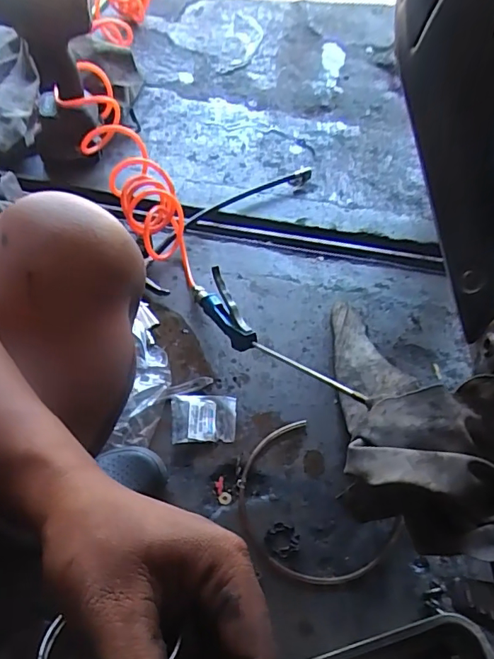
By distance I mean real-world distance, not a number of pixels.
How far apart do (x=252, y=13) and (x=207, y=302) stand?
876mm

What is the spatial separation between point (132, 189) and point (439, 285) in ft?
1.714

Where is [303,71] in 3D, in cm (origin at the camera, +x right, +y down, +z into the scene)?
(11.2, -52.1, 115.9)

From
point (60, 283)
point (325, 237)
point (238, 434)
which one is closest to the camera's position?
point (60, 283)

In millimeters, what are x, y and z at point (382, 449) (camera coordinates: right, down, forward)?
(101, 92, 366)

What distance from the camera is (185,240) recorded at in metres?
0.881

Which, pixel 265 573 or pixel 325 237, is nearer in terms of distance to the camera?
pixel 265 573

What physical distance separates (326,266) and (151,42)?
0.705 meters

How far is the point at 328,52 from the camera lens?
1.223 m

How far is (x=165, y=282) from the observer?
0.835 metres

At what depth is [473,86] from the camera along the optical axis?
0.567m

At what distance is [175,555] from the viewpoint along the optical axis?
0.565 ft

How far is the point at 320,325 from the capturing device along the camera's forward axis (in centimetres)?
80.4

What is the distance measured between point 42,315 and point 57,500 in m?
0.158

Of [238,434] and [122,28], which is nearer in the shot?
[238,434]

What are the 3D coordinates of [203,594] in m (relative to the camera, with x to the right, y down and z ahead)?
(-0.016, 0.100, 0.169)

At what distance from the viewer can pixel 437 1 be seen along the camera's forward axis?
1.856 feet

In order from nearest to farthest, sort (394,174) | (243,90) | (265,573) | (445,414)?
(445,414), (265,573), (394,174), (243,90)

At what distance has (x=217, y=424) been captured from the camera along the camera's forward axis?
2.262 feet

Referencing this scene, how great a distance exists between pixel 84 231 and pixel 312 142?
0.797m

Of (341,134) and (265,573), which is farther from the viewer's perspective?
(341,134)

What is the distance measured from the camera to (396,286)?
865 mm

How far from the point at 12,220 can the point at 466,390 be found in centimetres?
35.3
